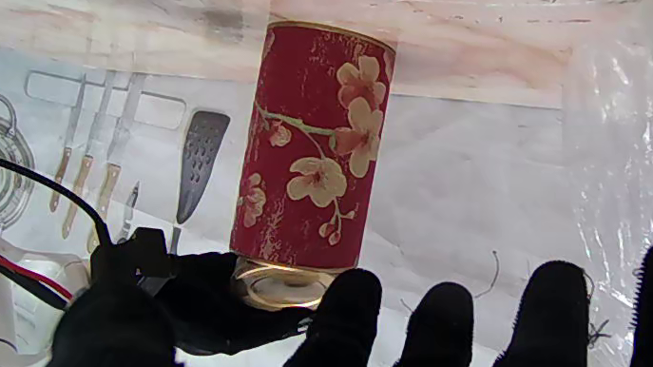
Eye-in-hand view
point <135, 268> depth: 14.1 inches
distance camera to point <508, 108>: 20.8 inches
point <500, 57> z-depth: 14.1 inches
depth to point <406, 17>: 12.3 inches
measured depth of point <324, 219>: 14.2 inches
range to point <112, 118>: 35.3 inches
